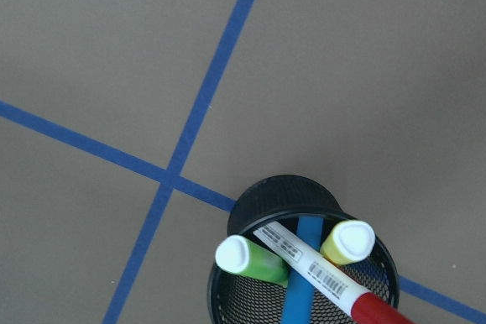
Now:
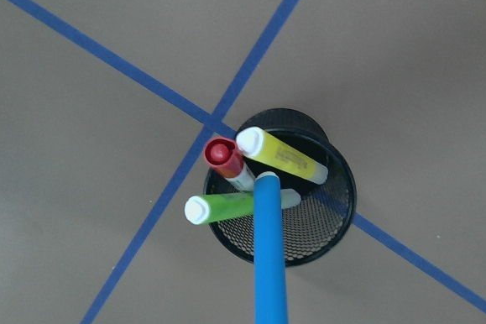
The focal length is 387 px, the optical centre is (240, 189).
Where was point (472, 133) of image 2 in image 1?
[465, 141]
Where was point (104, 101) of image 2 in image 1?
[41, 175]
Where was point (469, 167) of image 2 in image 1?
[470, 180]
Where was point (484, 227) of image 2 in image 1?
out of view
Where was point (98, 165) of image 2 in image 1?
[45, 250]
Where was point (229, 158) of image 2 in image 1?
moved
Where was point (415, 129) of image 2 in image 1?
[400, 148]
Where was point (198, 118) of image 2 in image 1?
[152, 177]
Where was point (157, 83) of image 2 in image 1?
[99, 145]
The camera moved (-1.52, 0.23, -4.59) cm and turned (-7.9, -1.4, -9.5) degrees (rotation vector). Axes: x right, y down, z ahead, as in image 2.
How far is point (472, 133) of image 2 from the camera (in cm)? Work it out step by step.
Match in image 1: (465, 141)
Lens distortion: small
Corrected for the turn = (465, 141) rotated by (7.9, 1.4, 9.5) degrees = (492, 125)
Parallax in x = 492 - 472 = 20 px
Pixels from centre = 492 - 240 = 252 px
Depth = (focal length · move right - pixels from centre · move ahead) / parallax = (387 · (-1.52) - 252 · (-4.59)) / 20 = (-588.24 - (-1156.68)) / 20 = 568.44 / 20 = 28.4 cm
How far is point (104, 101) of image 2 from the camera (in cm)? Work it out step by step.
Match in image 1: (41, 175)
Lens distortion: small
Corrected for the turn = (41, 175) rotated by (7.9, 1.4, 9.5) degrees = (58, 89)
Parallax in x = 58 - 104 = -46 px
Pixels from centre = 58 - 240 = -182 px
Depth = (focal length · move right - pixels from centre · move ahead) / parallax = (387 · (-1.52) - (-182) · (-4.59)) / (-46) = (-588.24 - 835.38) / (-46) = -1423.62 / (-46) = 30.9 cm
